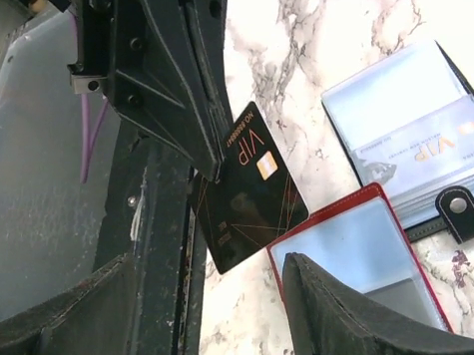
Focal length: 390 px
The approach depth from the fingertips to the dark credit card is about 3 cm.
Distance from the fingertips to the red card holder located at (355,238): 17 cm.
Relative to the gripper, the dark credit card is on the right.
